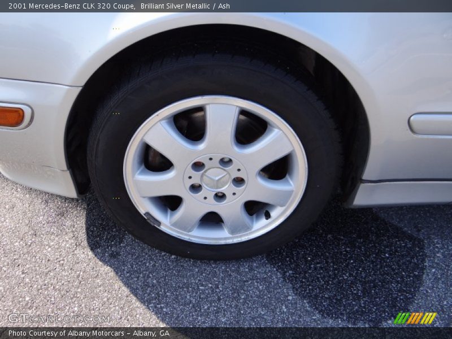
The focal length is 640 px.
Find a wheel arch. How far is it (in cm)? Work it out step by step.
Position in the image: (272, 40)
Edges: (75, 81), (369, 88)
Span in pixels = √((369 − 75)² + (88 − 81)²) = 294 px
Physical span ≈ 72.0 cm
Distance from the camera = focal length × physical span ÷ span in pixels = 640 × 72.0 ÷ 294 = 156.7 cm
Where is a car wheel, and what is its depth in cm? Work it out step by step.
Position in the image: (213, 154)
Edges: (89, 146), (340, 161)
Span in pixels = √((340 − 89)² + (161 − 146)²) = 251 px
Physical span ≈ 62.4 cm
Distance from the camera = focal length × physical span ÷ span in pixels = 640 × 62.4 ÷ 251 = 159.1 cm
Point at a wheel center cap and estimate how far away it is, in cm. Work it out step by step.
Position in the image: (216, 179)
Edges: (201, 179), (230, 179)
Span in pixels = 230 − 201 = 29 px
Physical span ≈ 7.3 cm
Distance from the camera = focal length × physical span ÷ span in pixels = 640 × 7.3 ÷ 29 = 161.1 cm
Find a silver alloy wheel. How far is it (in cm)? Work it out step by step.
Position in the image: (215, 172)
Edges: (124, 168), (307, 177)
Span in pixels = √((307 − 124)² + (177 − 168)²) = 183 px
Physical span ≈ 46.1 cm
Distance from the camera = focal length × physical span ÷ span in pixels = 640 × 46.1 ÷ 183 = 161.2 cm
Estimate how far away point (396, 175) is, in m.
1.604
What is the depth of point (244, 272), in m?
1.715
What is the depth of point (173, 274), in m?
1.708
